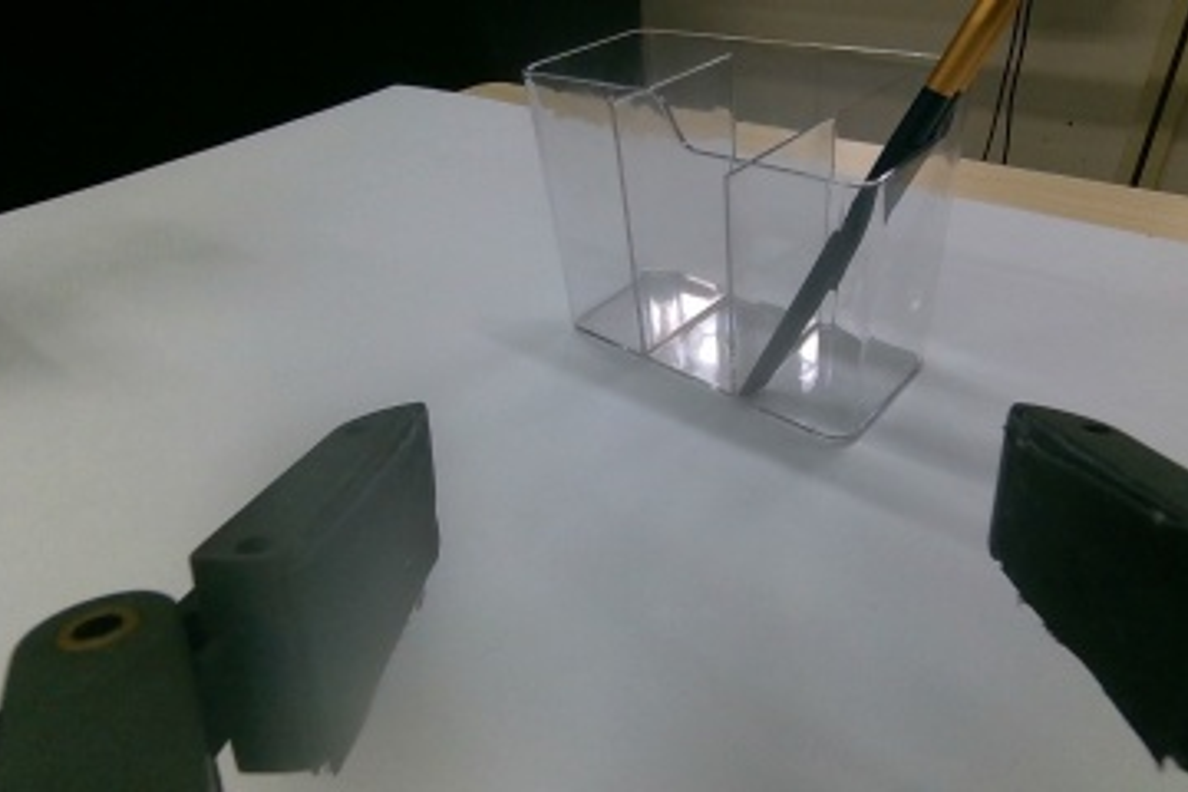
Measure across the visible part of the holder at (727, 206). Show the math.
Real size: about 12.9 cm
Edge pixels: (556, 217), (940, 252)
Size in the image = sqrt((940 - 556)^2 + (252 - 217)^2) = 386 px
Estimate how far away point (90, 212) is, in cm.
45.0
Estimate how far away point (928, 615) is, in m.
0.175
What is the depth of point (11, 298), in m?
0.364
